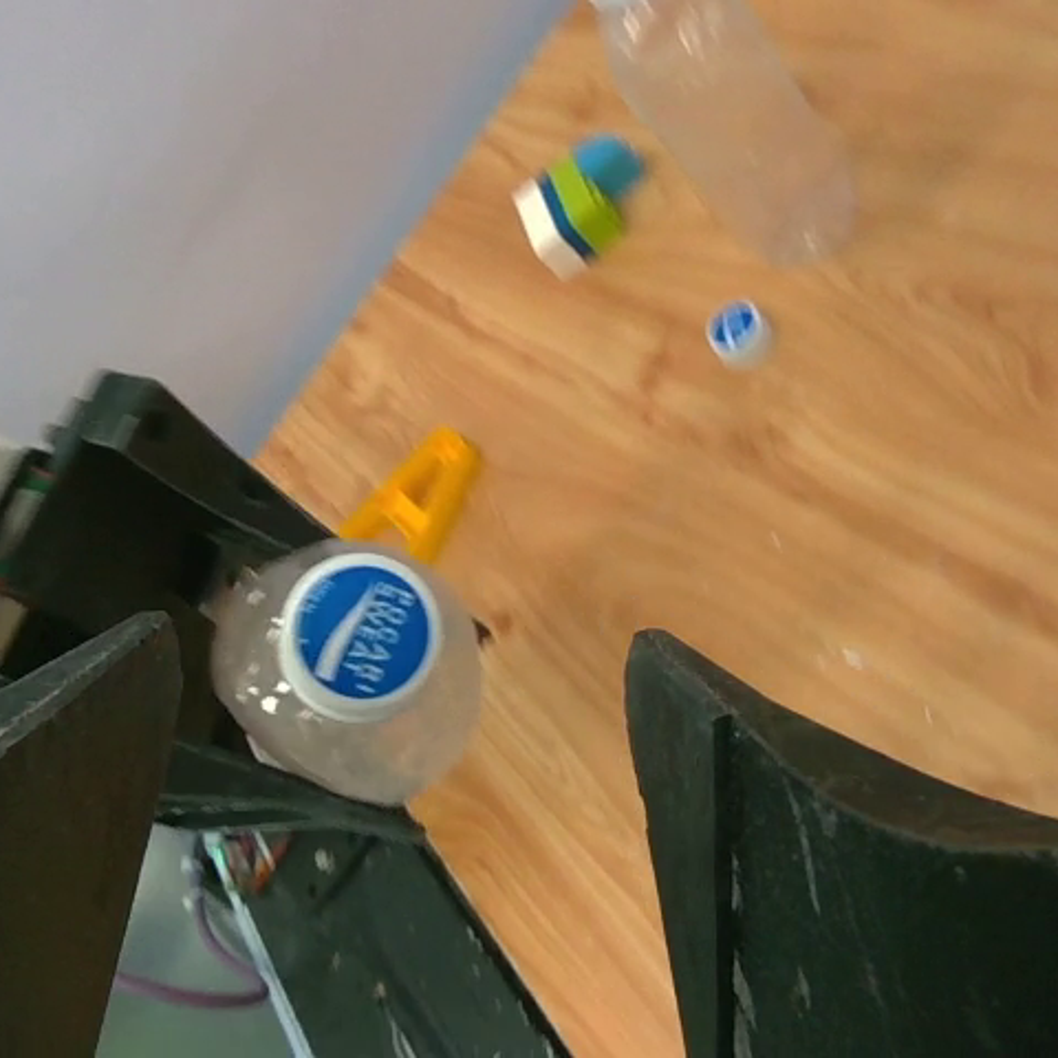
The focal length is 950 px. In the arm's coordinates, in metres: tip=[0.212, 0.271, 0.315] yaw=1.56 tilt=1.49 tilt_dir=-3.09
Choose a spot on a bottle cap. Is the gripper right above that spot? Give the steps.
Bottle cap: at (358, 649)
Spot straight below the gripper: (958, 926)
Error right in the picture: about -0.019 m
Error up in the picture: about 0.008 m
Picture right, in the arm's axes = (cos(yaw), sin(yaw)) = (cos(1.56), sin(1.56)) = (0.011, 1.000)
Picture up, in the arm's axes = (-sin(yaw), cos(yaw)) = (-1.000, 0.011)
Move = error right * picture right + error up * picture up = -0.019 * (0.011, 1.000) + 0.008 * (-1.000, 0.011) = (-0.008, -0.019) m
Target = tip + move = (0.212, 0.271) + (-0.008, -0.019) = (0.204, 0.252) m
Distance to move = sqrt((-0.008)^2 + (-0.019)^2) = 0.021 m
Lined up (within 0.02 m)? 0.021 >= 0.02, so no
